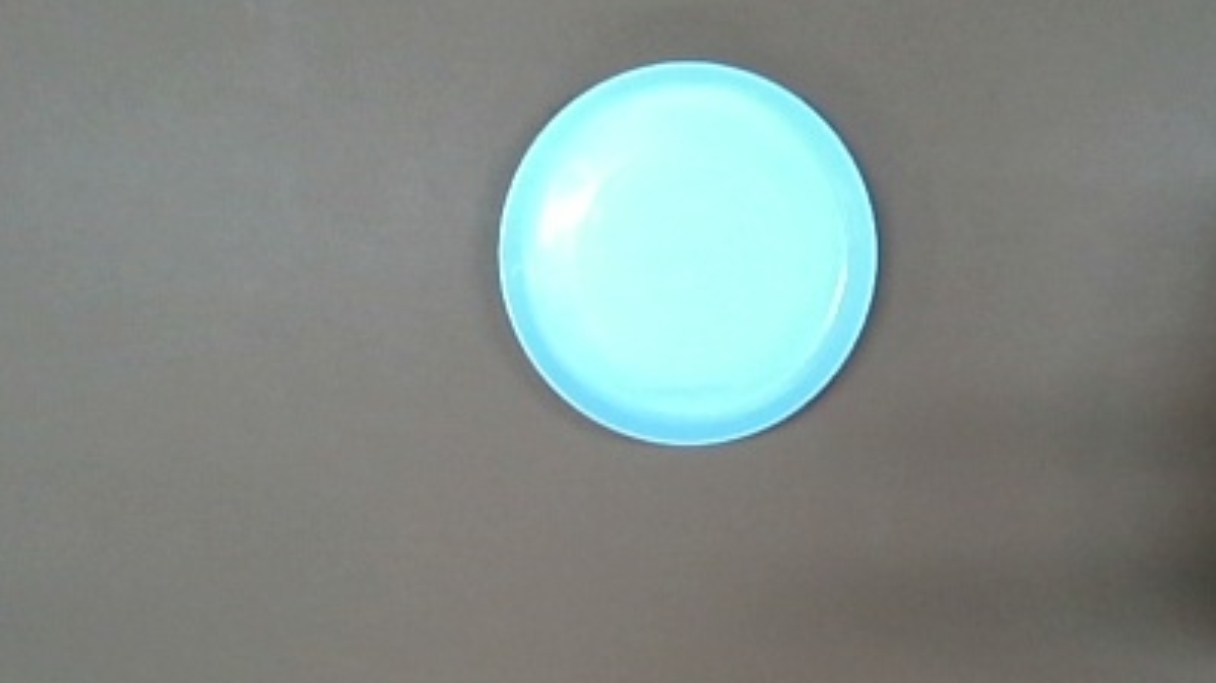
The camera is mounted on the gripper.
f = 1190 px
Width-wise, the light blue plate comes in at nineteen centimetres.
